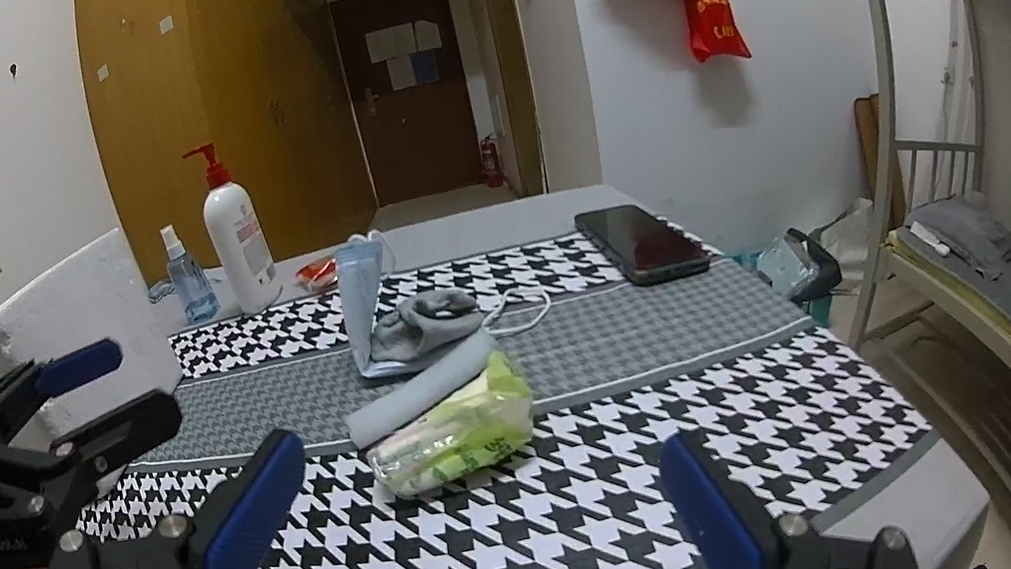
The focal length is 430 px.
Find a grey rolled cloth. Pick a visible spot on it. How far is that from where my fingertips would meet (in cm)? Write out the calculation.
Where the fingertips would meet: at (484, 428), depth: about 12.9 cm
Grey rolled cloth: at (422, 391), depth: about 25.2 cm
Ahead = object depth - fingertip depth = 25.2 - 12.9 = 12.3 cm
Right of the fingertips: about -3.7 cm
Down from the fingertips: about 1.2 cm
Straight-line distance = sqrt(ahead^2 + right^2 + down^2) = sqrt(12.3^2 + (-3.7)^2 + 1.2^2) = 12.9 cm
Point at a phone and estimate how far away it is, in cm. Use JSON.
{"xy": [648, 244], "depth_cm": 36.2}
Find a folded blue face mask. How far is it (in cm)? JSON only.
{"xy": [359, 297], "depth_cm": 28.1}
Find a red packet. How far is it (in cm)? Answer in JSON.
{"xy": [317, 272], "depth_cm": 44.7}
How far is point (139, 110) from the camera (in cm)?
108.9
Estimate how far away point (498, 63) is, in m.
2.487
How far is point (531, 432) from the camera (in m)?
0.201
